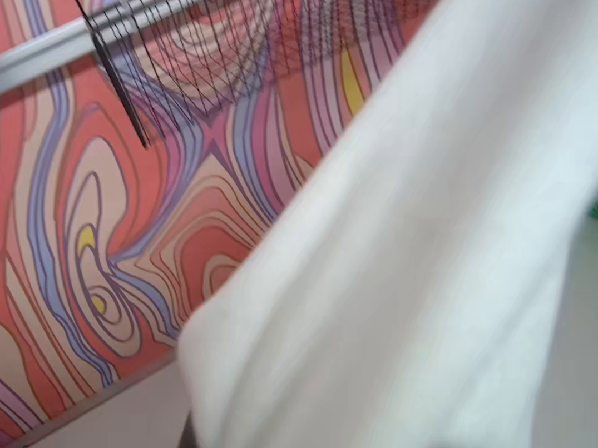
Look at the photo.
### i need the depth for pixel (527, 417)
I need it in m. Answer in a sentence.
The camera is separated from pixel (527, 417) by 0.081 meters.

### Depth estimate for pixel (208, 373), please. I need it in m. Answer in a sentence.
In camera coordinates, pixel (208, 373) has a depth of 0.083 meters.

### Could you estimate how far pixel (272, 79) is from the camera, in m? Answer in a sentence.
Pixel (272, 79) appears at a camera distance of 0.509 meters.

### What is the depth value of pixel (25, 426), in m? Answer in a sentence.
From the viewpoint of this photo, pixel (25, 426) is 0.550 meters away.

